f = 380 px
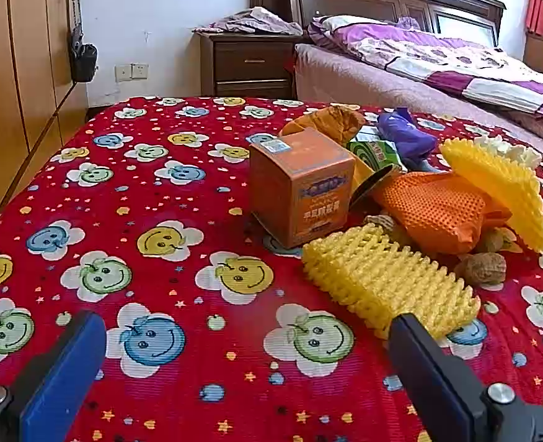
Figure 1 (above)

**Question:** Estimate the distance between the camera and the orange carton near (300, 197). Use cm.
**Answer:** About 19.8cm from the camera.

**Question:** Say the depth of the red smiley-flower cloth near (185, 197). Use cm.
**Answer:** About 25.7cm from the camera.

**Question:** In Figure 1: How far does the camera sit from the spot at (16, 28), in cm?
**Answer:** I'd estimate 65.8cm.

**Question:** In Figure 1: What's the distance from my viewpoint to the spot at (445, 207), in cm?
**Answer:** It's about 20.5cm away.

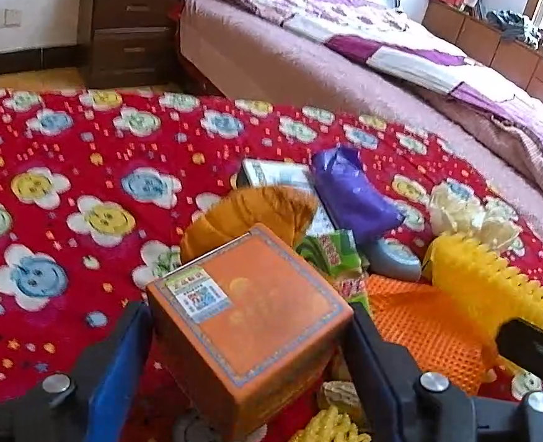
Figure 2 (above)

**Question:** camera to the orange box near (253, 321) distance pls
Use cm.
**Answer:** I'd estimate 9.9cm.

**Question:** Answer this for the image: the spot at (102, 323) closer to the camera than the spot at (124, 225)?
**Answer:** yes

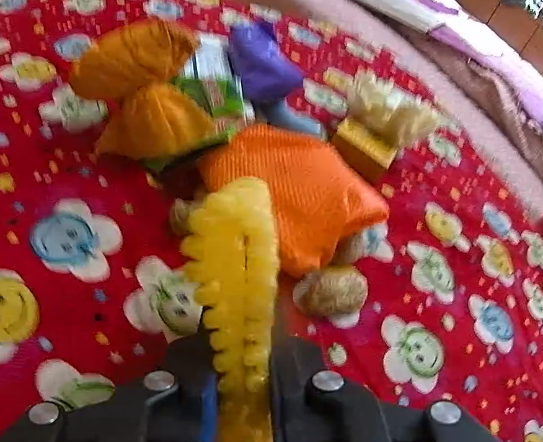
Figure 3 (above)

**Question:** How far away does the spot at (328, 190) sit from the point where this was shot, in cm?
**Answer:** 15.8cm or so.

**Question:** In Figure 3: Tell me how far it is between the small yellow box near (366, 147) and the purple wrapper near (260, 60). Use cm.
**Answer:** Best guess: 8.5cm.

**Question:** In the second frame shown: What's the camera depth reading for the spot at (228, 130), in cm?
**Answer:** 31.7cm.

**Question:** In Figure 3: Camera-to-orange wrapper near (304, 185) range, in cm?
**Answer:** Around 16.1cm.

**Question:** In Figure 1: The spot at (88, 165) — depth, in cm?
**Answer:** It's about 29.1cm away.

